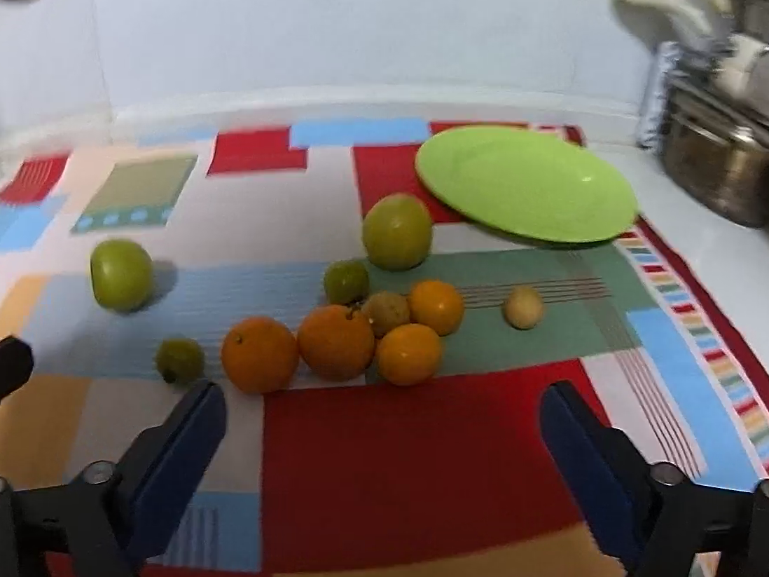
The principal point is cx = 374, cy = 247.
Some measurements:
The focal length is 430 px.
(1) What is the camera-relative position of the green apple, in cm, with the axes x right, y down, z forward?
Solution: (-16.4, 1.1, 23.5)
